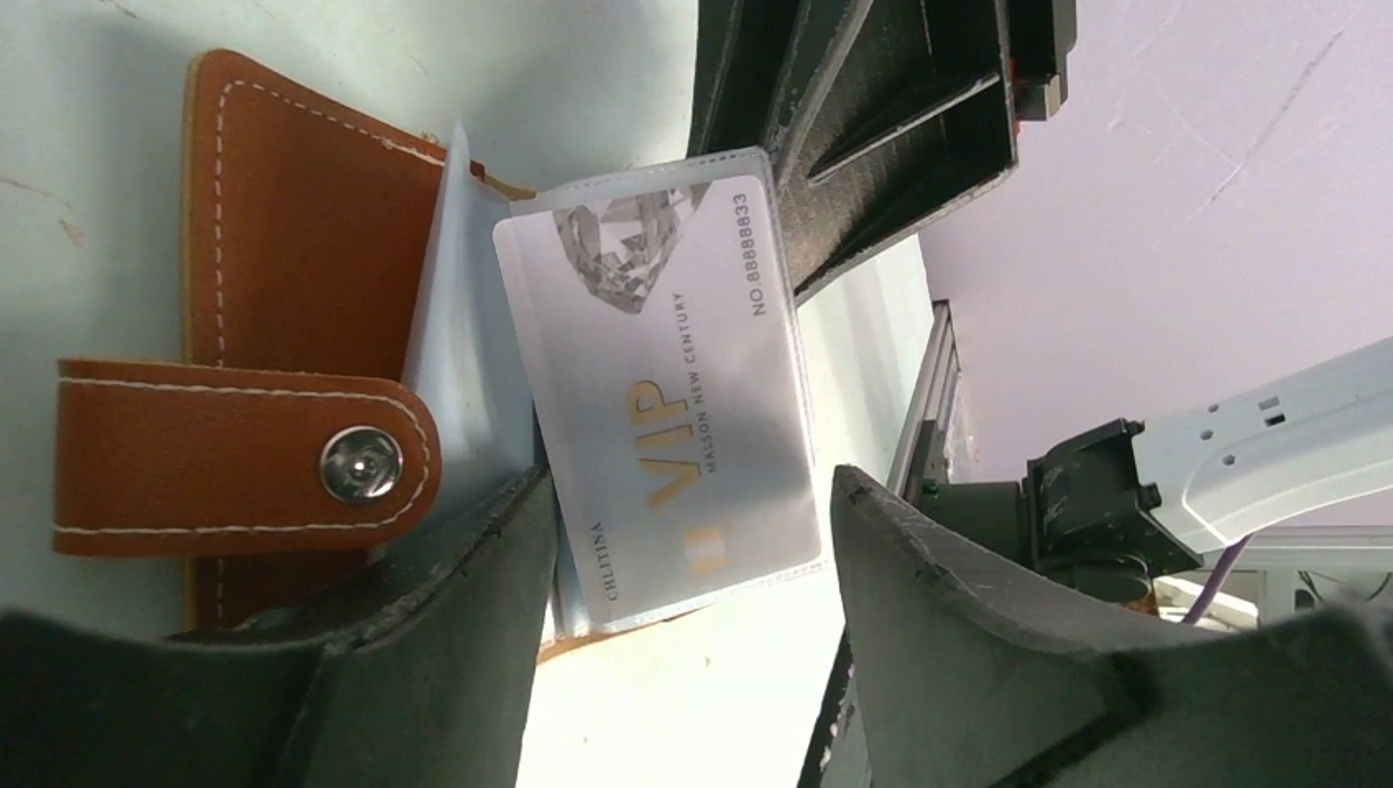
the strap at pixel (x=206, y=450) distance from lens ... 8.0 centimetres.
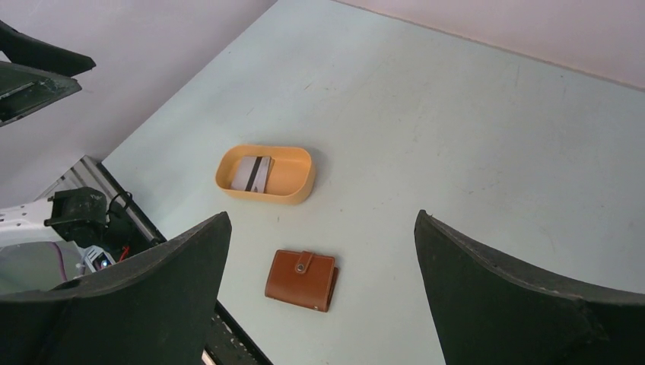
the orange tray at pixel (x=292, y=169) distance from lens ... 63.0 centimetres.
